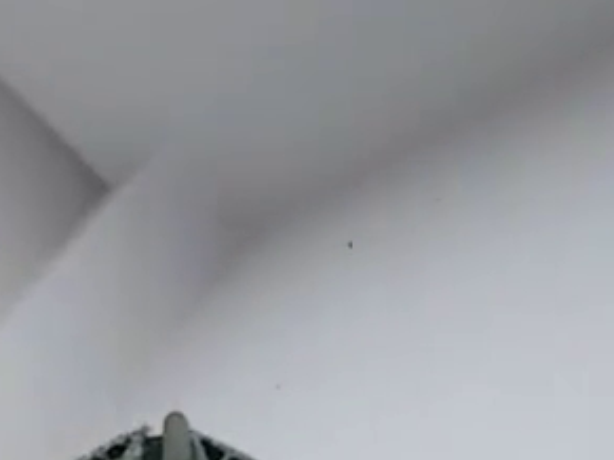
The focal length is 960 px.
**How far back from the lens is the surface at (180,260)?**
157.0 cm

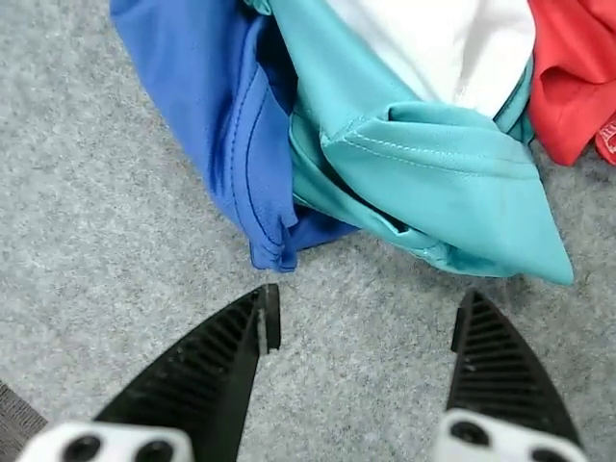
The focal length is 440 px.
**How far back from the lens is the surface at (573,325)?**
22.6 cm

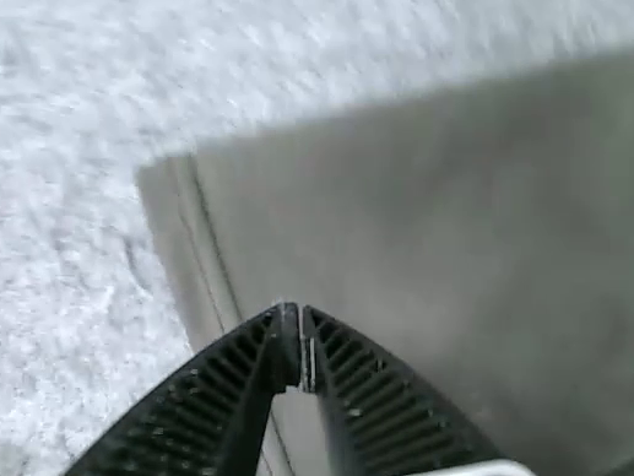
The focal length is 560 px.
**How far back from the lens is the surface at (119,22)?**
18.6 cm

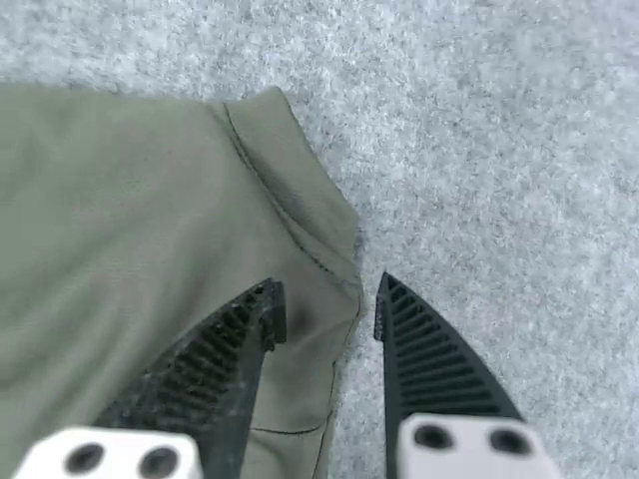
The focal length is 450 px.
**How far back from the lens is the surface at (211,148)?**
15.8 cm

